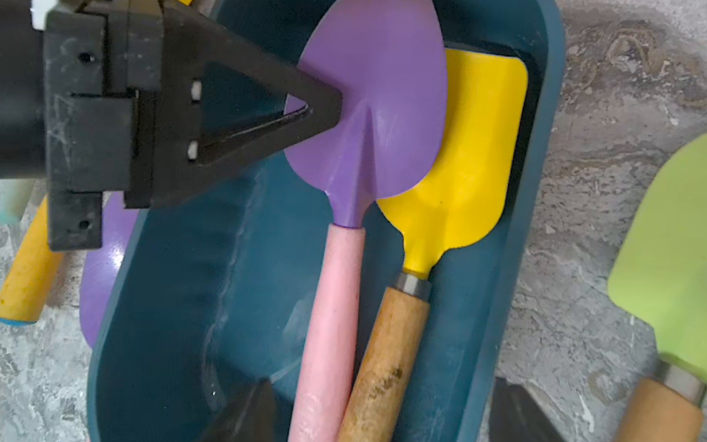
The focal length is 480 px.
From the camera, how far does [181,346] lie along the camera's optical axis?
0.878ft

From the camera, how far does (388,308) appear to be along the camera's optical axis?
0.226m

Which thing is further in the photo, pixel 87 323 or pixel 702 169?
pixel 87 323

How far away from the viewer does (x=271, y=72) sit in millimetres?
182

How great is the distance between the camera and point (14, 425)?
1.138 feet

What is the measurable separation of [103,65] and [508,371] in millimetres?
195

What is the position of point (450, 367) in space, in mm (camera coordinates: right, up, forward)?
(45, -60, 232)

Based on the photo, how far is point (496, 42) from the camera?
0.747 feet

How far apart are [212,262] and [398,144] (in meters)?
0.121

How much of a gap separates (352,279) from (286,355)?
6.4 centimetres

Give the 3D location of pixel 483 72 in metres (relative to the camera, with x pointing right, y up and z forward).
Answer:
(0.059, 0.063, 0.210)

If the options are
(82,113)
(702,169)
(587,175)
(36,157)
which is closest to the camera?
(82,113)

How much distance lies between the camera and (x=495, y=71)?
207mm

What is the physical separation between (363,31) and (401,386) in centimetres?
14.8

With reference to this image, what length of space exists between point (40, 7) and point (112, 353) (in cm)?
14.9

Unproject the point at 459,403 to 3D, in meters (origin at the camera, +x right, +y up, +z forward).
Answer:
(0.048, -0.074, 0.230)

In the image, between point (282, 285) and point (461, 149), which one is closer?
point (461, 149)

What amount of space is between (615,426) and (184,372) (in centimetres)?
20.5

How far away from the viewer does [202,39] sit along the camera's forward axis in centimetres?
16.1

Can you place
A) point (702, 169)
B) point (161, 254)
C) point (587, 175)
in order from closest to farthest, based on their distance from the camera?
point (702, 169), point (587, 175), point (161, 254)

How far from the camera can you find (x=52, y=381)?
0.337 meters

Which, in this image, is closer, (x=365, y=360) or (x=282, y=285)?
(x=365, y=360)

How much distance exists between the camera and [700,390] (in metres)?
0.183
